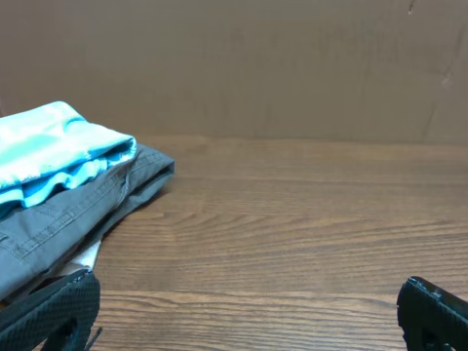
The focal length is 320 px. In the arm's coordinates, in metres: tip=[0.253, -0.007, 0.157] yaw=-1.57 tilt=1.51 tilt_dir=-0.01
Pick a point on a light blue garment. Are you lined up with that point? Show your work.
Light blue garment: pixel (19, 154)
Going straight down, the gripper lands: below the picture
Offset right in the picture ≈ -0.230 m
Offset up in the picture ≈ 0.220 m
Picture right, in the arm's axes = (cos(yaw), sin(yaw)) = (cos(-1.57), sin(-1.57)) = (0.001, -1.000)
Picture up, in the arm's axes = (-sin(yaw), cos(yaw)) = (1.000, 0.001)
Move = offset right × picture right + offset up × picture up = -0.230 × (0.001, -1.000) + 0.220 × (1.000, 0.001) = (0.220, 0.230) m
Target = tip + move = (0.253, -0.007) + (0.220, 0.230) = (0.473, 0.223) m
Length of the move = √(0.220² + 0.230²) = 0.318 m
Lined up (within 0.02 m)? 0.318 ≥ 0.02, so no
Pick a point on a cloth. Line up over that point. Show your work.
Cloth: pixel (13, 252)
Going straight down, the gripper lands: below the picture
Offset right in the picture ≈ -0.182 m
Offset up in the picture ≈ 0.120 m
Picture right, in the arm's axes = (cos(yaw), sin(yaw)) = (cos(-1.57), sin(-1.57)) = (0.001, -1.000)
Picture up, in the arm's axes = (-sin(yaw), cos(yaw)) = (1.000, 0.001)
Move = offset right × picture right + offset up × picture up = -0.182 × (0.001, -1.000) + 0.120 × (1.000, 0.001) = (0.120, 0.182) m
Target = tip + move = (0.253, -0.007) + (0.120, 0.182) = (0.373, 0.175) m
Length of the move = √(0.120² + 0.182²) = 0.218 m
Lined up already (within 0.02 m)? 0.218 ≥ 0.02, so no
